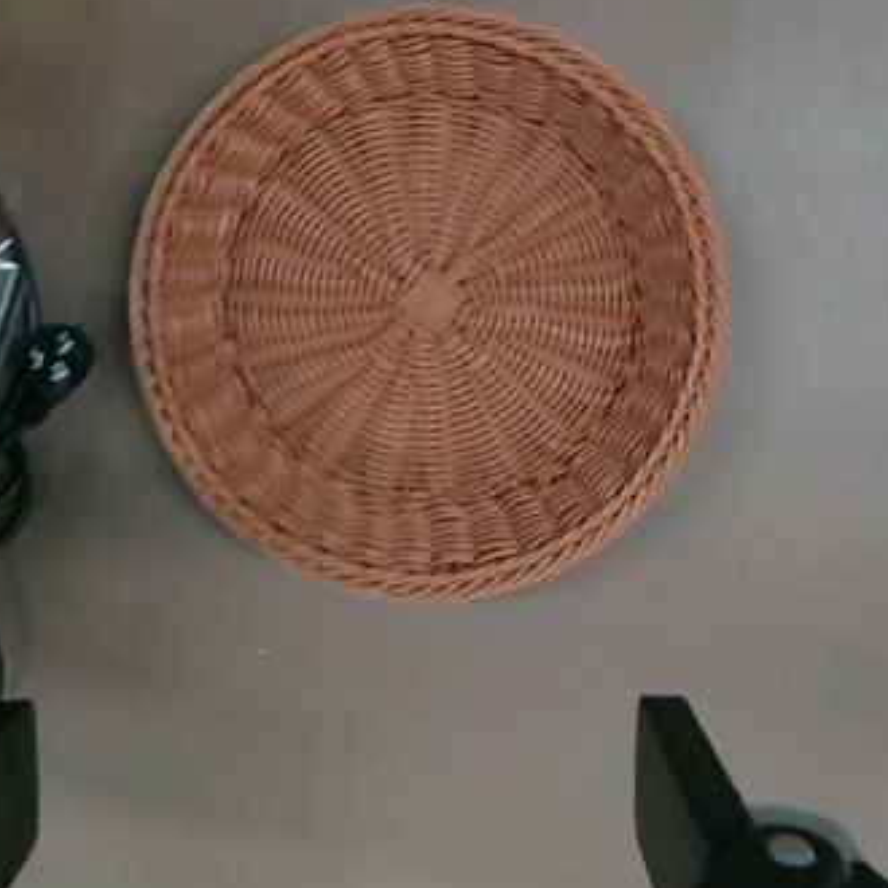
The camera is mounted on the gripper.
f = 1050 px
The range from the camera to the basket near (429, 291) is 54.5 centimeters.
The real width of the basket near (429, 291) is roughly 28.9 centimeters.
